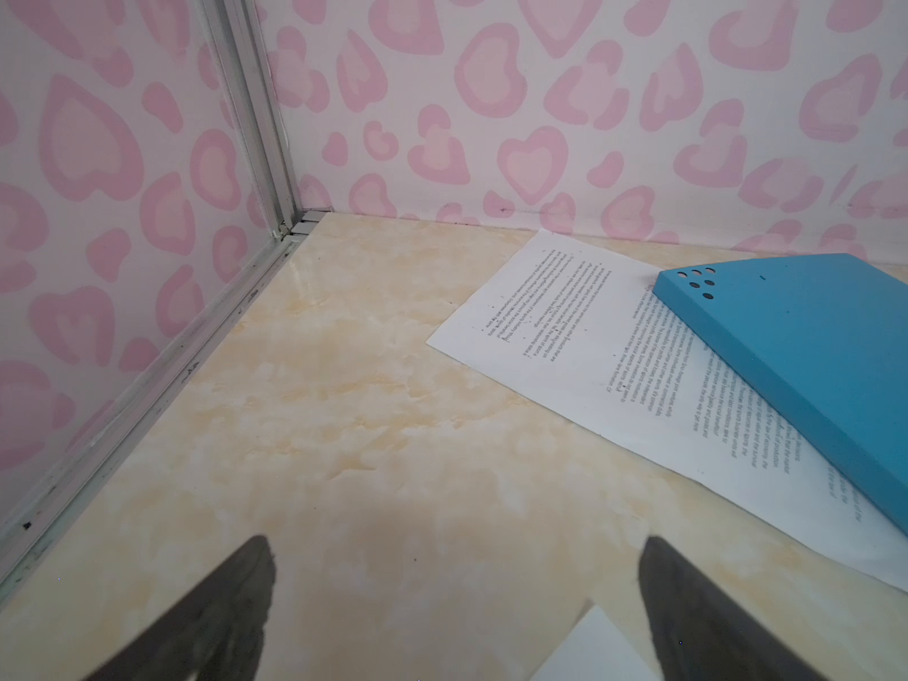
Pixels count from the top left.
Q: Does the blue RAY folder at x=884, y=374 appear somewhere other than right of the photo's centre?
A: no
Q: If the two vertical halves of the frame changed places, would the blue RAY folder at x=884, y=374 be found to the right of the centre line?
A: no
